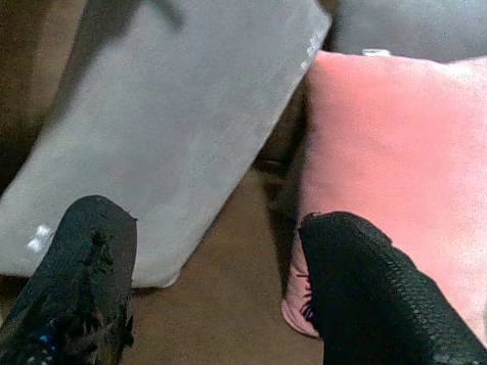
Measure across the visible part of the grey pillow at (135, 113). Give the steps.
Physical span ≈ 23.6 cm
Edges: (64, 77), (246, 169)
Apparent span = √((246 - 64)² + (169 - 77)²) = 204 px
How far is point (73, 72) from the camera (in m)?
0.40
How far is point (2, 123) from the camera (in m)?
0.46
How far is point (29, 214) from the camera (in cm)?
42.6
